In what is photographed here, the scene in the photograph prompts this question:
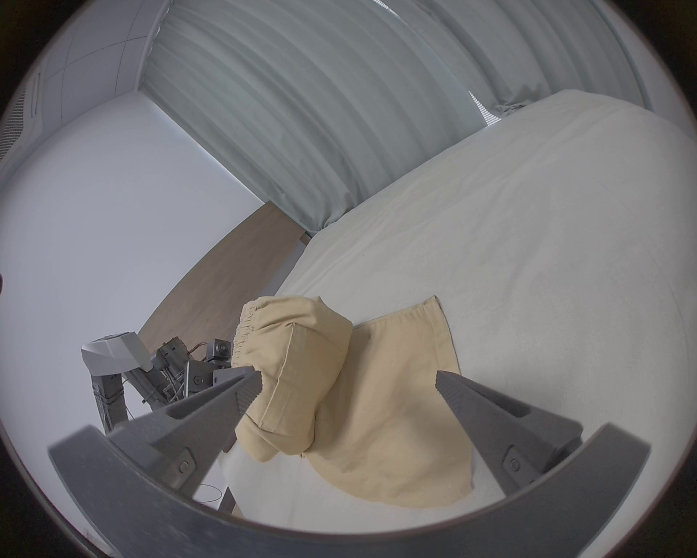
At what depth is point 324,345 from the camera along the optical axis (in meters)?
0.23

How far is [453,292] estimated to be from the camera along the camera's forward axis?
0.26 meters

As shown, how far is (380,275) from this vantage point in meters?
0.45

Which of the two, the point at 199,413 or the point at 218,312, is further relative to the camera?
the point at 218,312

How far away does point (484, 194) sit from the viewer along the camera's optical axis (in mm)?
352

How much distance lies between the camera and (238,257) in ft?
3.55

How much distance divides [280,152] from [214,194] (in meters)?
0.57

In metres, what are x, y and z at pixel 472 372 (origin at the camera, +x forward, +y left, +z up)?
(0.172, -0.138, -0.103)

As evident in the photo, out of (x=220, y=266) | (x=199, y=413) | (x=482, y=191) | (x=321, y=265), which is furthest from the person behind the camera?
(x=220, y=266)

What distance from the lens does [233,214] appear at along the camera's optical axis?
47.21 inches

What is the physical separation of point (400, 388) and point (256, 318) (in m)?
0.21

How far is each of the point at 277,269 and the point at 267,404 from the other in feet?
3.82

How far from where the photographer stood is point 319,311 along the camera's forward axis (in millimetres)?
232

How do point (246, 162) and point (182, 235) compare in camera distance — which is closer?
point (182, 235)

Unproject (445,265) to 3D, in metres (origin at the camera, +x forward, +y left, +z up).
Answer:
(0.311, -0.174, 0.025)

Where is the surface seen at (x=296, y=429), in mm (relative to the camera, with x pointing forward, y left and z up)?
(177, 59, -171)

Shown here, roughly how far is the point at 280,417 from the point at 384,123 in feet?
3.99

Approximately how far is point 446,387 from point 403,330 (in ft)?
0.65

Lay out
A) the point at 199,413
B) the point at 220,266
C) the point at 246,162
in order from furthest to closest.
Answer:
1. the point at 246,162
2. the point at 220,266
3. the point at 199,413

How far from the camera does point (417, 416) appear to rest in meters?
0.18

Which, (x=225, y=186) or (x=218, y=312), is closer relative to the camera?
(x=218, y=312)

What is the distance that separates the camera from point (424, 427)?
169mm

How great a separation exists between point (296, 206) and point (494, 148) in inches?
51.45
